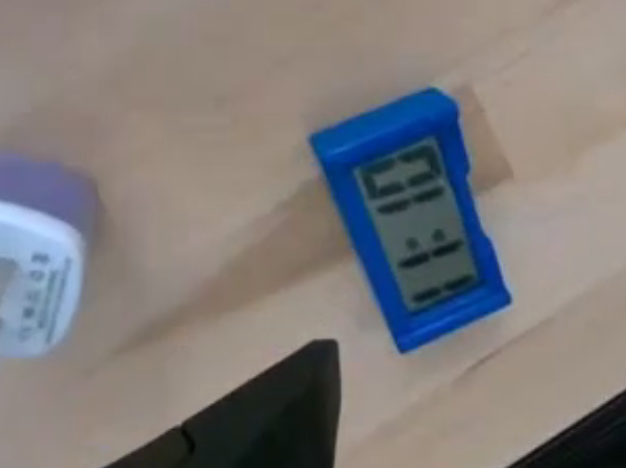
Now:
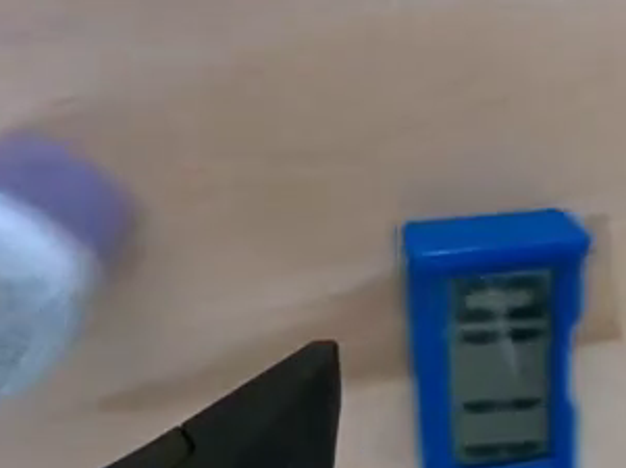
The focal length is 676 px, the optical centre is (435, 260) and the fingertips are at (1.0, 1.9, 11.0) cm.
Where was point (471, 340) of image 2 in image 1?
[387, 210]
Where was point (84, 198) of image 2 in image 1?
[55, 189]
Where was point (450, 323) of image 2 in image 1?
[367, 202]
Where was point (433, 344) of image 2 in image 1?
[361, 223]
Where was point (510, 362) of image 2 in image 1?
[426, 220]
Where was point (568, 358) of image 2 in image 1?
[472, 204]
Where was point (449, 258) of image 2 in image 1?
[351, 153]
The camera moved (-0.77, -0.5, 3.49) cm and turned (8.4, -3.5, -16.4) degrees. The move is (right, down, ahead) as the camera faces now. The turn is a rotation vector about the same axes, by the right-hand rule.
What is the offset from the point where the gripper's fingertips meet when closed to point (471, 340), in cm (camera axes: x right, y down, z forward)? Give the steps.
Match in image 1: (387, 210)
Lens distortion: small
With the camera's turn undone = (387, 210) rotated by (-8.4, 3.5, 16.4) degrees = (430, 302)
Shift in x = 430 - 471 = -41 px
Pixels from centre = 430 - 435 = -5 px
Depth = (focal length · move right - pixels from centre · move ahead) / shift = (676 · (-0.77) - (-5) · 3.49) / (-41) = (-520.52 - (-17.45)) / (-41) = -503.07 / (-41) = 12.3 cm
Right of the camera = (x - centre x) · depth / focal length = (471 - 435) · 12.3 / 676 = 0.7 cm
Down from the camera = (y - centre y) · depth / focal length = (340 - 260) · 12.3 / 676 = 1.5 cm
Offset = (right, down, depth) - fingertips = (0.7, 1.5, 12.3) - (1.0, 1.9, 11.0) = (-0.3, -0.4, 1.3) cm
Between the fingers? maybe
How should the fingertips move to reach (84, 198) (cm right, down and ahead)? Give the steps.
Match in image 1: (55, 189)
Lens distortion: small
With the camera's turn undone = (55, 189) rotated by (-8.4, 3.5, 16.4) degrees = (132, 194)
Shift in x = 132 - 84 = 48 px
Pixels from centre = 132 - 435 = -303 px
Depth = (focal length · move right - pixels from centre · move ahead) / shift = (676 · (-0.77) - (-303) · 3.49) / 48 = (-520.52 - (-1057.47)) / 48 = 536.95 / 48 = 11.2 cm
Right of the camera = (x - centre x) · depth / focal length = (84 - 435) · 11.2 / 676 = -5.8 cm
Down from the camera = (y - centre y) · depth / focal length = (198 - 260) · 11.2 / 676 = -1.0 cm
Offset = (right, down, depth) - fingertips = (-5.8, -1.0, 11.2) - (1.0, 1.9, 11.0) = (-6.8, -2.9, 0.2) cm
Between the fingers? no
